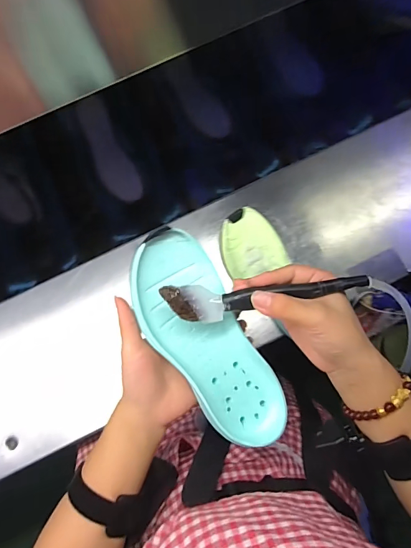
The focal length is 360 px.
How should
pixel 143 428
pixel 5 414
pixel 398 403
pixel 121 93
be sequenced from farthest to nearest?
pixel 121 93 → pixel 5 414 → pixel 143 428 → pixel 398 403

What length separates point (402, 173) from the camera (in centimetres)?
59.7

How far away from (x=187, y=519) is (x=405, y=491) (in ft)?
0.649

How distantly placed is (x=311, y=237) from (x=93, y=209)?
37.8 cm

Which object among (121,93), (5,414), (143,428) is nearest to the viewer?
(143,428)

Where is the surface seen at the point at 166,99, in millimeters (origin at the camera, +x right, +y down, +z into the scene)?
(-70, -312, 650)

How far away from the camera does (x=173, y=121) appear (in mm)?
660

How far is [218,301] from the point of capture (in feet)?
0.999

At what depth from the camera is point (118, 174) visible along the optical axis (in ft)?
2.089

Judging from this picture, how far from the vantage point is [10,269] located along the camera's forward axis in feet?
2.093

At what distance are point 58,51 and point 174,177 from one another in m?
0.323

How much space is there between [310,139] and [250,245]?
28.5 cm

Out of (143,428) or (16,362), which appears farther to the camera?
(16,362)

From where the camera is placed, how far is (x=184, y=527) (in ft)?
0.900

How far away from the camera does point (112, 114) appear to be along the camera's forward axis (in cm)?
61.5

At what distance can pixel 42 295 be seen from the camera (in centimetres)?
57.3

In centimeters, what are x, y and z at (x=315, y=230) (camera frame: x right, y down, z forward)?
(17.7, -7.1, 58.6)

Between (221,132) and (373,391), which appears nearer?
(373,391)

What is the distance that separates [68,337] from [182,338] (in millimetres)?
308

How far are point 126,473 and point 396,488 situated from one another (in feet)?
0.804

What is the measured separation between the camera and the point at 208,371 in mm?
339

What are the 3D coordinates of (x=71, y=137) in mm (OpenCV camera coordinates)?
(-228, -233, 620)

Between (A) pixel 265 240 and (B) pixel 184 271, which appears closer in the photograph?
(B) pixel 184 271
